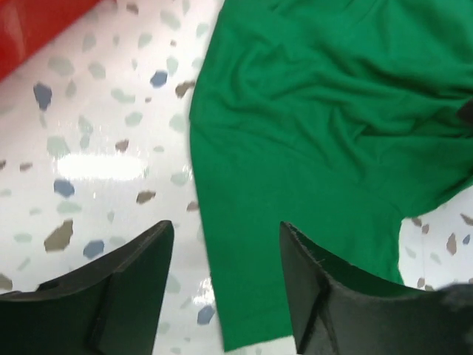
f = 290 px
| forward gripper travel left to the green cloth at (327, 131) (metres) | 0.12 |
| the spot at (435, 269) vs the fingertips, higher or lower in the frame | lower |
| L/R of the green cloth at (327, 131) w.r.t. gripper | right |
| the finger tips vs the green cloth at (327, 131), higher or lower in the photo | lower |
